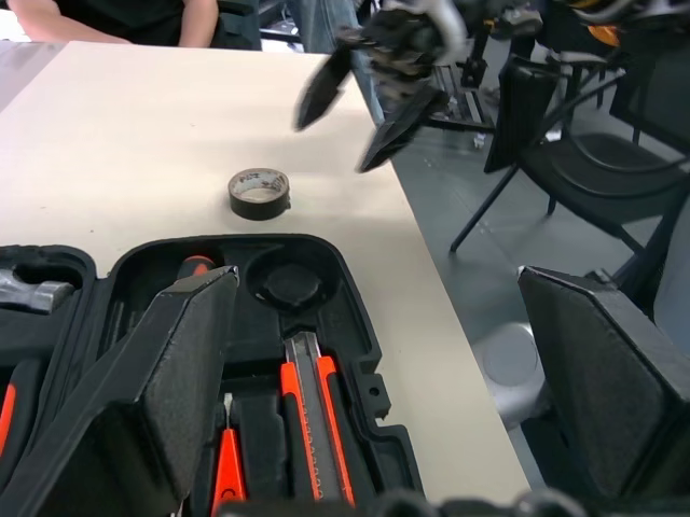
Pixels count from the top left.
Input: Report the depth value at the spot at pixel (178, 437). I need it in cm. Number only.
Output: 6.8
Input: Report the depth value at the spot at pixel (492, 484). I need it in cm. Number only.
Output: 20.7
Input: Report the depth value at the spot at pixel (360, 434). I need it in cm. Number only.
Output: 19.8
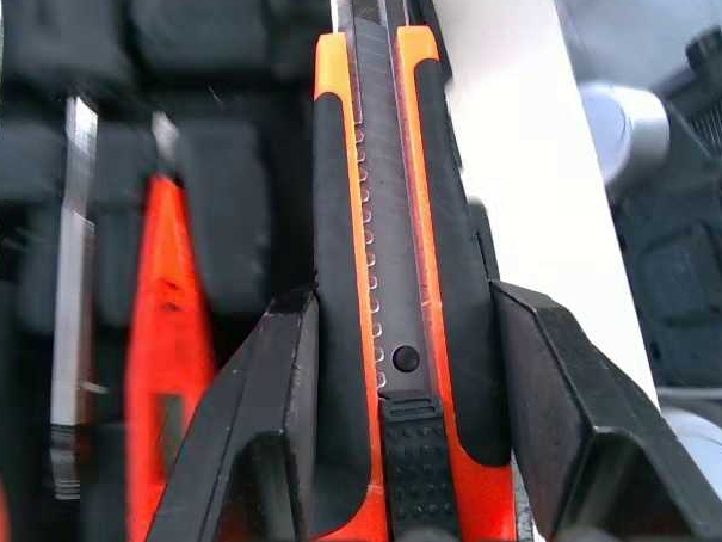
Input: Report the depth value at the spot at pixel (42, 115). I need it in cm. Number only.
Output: 11.8
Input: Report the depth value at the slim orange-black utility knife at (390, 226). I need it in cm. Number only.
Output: 9.7
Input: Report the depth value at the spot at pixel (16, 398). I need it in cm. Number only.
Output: 9.9
